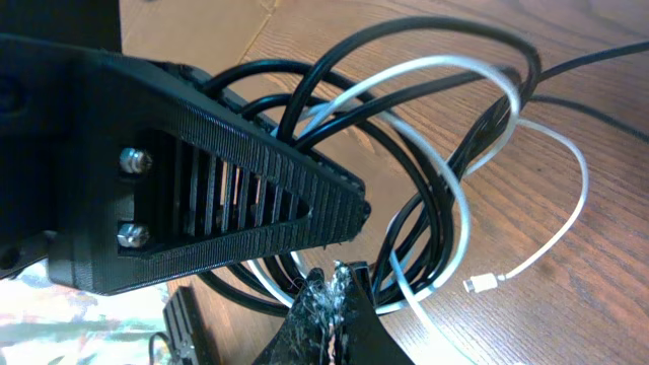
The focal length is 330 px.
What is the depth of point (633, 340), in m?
0.226
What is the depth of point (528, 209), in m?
0.292
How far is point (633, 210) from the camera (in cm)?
24.8
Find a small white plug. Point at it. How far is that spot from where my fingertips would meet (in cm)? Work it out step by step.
Where the fingertips would meet: at (320, 301), depth ≈ 9.5 cm
Small white plug: at (481, 283), depth ≈ 29.6 cm
Forward = object depth - fingertip depth = 29.6 - 9.5 = 20.1 cm
Right of the fingertips ≈ 14.5 cm
Down from the fingertips ≈ 5.8 cm
Distance = sqrt(forward^2 + right^2 + down^2) = sqrt(20.1^2 + 14.5^2 + 5.8^2) = 25.5 cm
